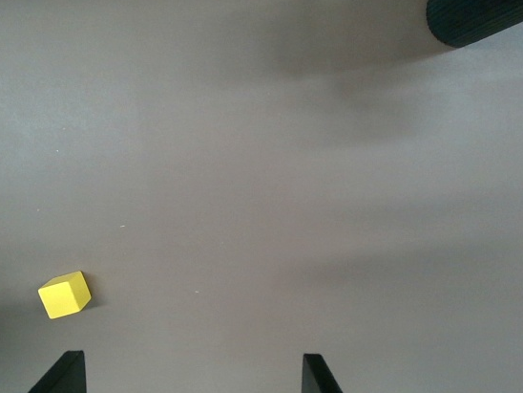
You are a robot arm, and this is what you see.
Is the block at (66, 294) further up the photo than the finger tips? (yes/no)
Yes
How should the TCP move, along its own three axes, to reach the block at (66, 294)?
Left by 20.8 cm / down by 7.8 cm / forward by 35.8 cm
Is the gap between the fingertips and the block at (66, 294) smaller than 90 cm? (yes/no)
Yes
